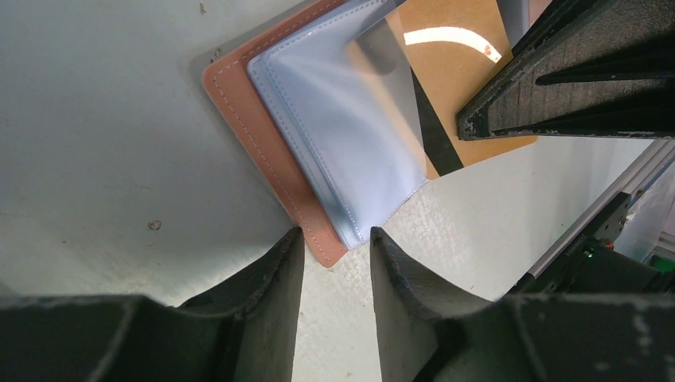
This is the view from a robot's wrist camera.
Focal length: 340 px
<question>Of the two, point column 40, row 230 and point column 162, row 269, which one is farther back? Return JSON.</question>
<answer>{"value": "point column 162, row 269"}</answer>
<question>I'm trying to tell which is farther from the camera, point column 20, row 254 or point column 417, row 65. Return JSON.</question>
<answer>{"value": "point column 417, row 65"}</answer>
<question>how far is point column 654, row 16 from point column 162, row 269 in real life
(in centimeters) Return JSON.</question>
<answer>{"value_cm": 18.4}</answer>
